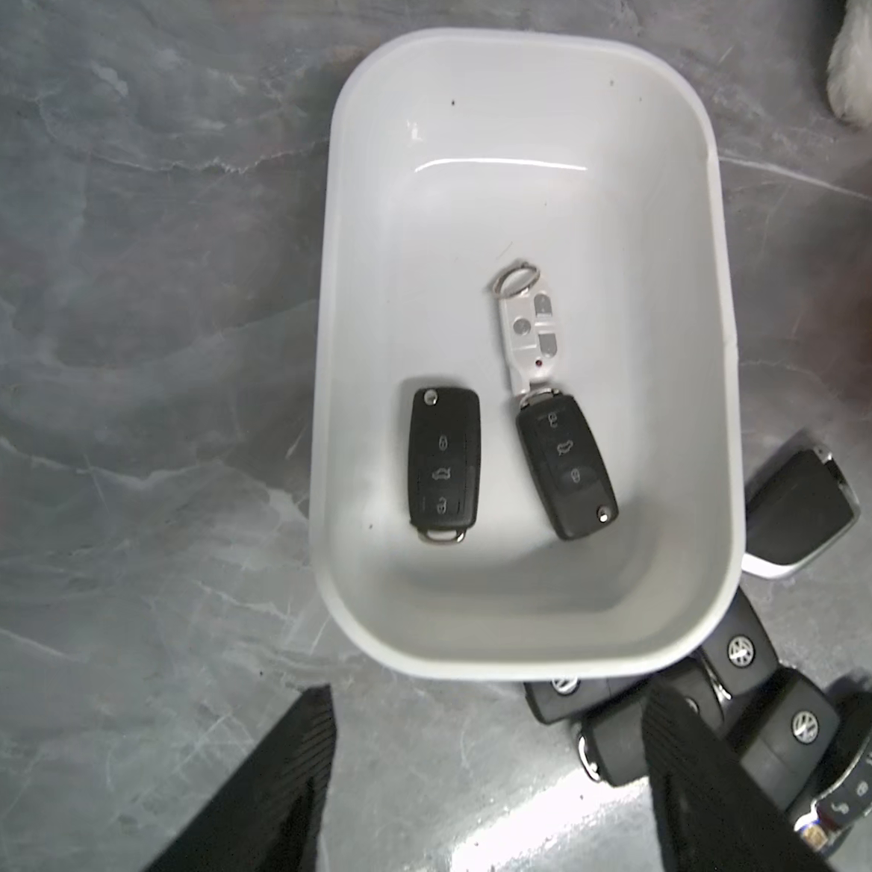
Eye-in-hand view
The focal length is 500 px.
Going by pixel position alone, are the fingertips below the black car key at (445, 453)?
Yes.
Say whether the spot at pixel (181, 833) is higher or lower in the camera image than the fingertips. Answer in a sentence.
The spot at pixel (181, 833) is lower in the camera image.
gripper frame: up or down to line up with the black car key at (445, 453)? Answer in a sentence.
For pointing at the black car key at (445, 453), the required vertical shift in gripper coordinates is down.
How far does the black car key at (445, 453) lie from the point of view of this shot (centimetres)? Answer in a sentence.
The photo places the black car key at (445, 453) at a depth of 23.3 cm.
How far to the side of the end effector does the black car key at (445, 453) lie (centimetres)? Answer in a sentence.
Measured left/right from the fingertips, the black car key at (445, 453) sits 2.5 cm left.
